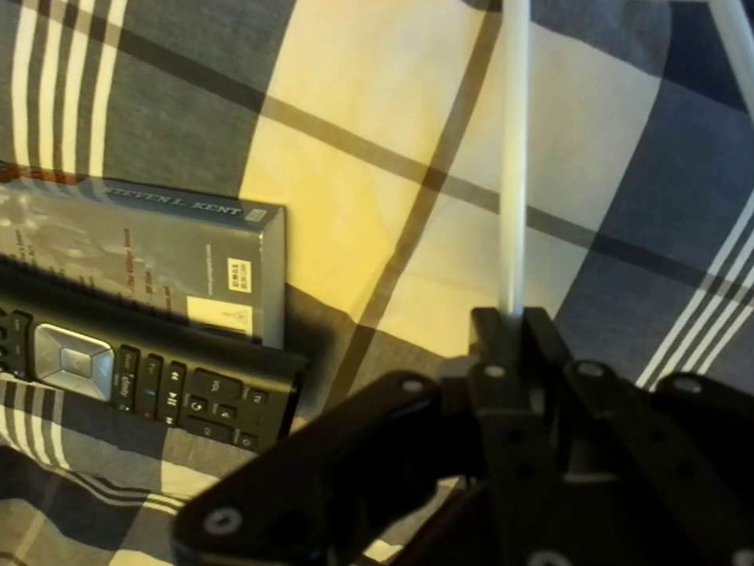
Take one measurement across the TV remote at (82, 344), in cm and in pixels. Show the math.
Actual span ≈ 4.4 cm
Endpoints: (67, 389), (99, 296)
Span in pixels = √((99 − 67)² + (389 − 296)²) = 98 px
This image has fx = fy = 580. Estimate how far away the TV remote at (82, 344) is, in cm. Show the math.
Depth = focal length × actual span ÷ span in pixels = 580 × 4.4 ÷ 98 = 26.0 cm
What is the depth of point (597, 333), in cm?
28.1
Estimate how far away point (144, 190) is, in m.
0.25
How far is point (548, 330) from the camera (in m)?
0.15
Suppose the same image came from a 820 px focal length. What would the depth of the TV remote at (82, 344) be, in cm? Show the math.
Depth = focal length × actual span ÷ span in pixels = 820 × 4.4 ÷ 98 = 36.8 cm
